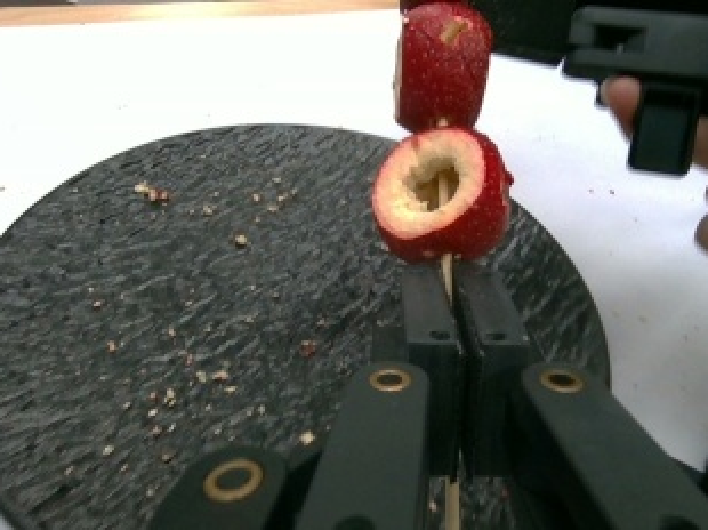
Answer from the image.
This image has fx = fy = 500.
Q1. Should a planner that only sees the right half of the picture be able to grasp the black slate plate at (158, 343)? Format: JSON
A1. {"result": "no"}

Q2. Would the black slate plate at (158, 343) be on the right or left hand side of a person facing the camera head-on? Format: JSON
A2. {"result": "right"}

